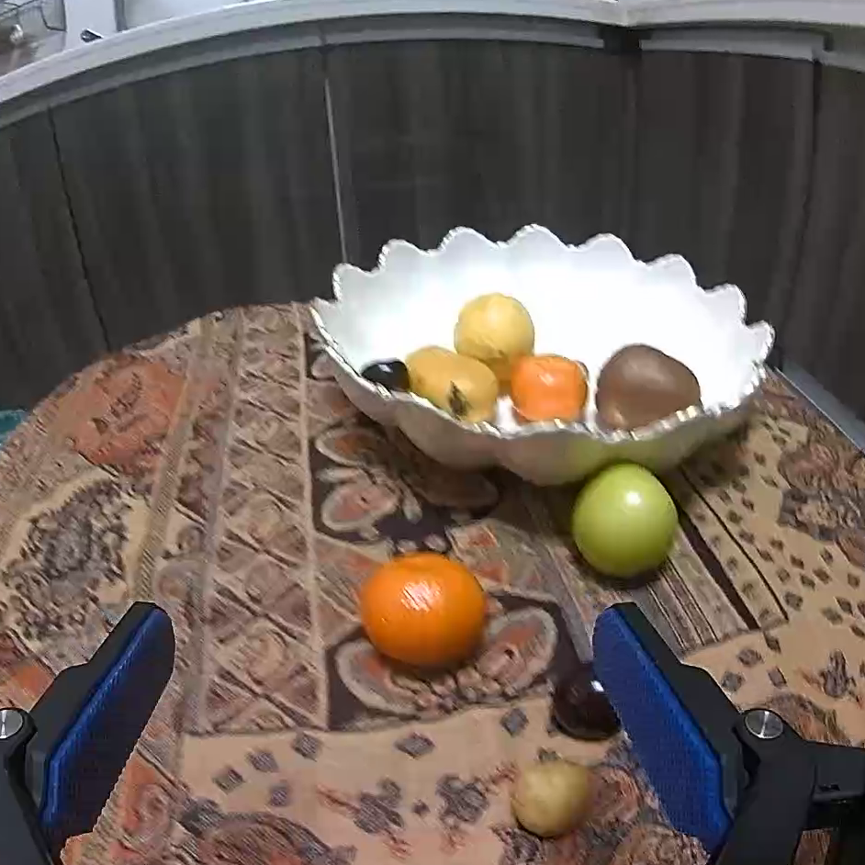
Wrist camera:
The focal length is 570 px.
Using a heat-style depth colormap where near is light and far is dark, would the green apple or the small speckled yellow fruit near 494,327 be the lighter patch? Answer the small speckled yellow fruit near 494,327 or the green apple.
the green apple
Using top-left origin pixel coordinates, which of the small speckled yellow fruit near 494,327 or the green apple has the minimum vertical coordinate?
the small speckled yellow fruit
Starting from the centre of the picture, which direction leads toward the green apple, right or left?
right
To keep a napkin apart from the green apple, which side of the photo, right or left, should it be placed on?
left
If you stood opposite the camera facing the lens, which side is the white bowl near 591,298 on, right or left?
left
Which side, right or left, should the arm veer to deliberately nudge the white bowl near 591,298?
right
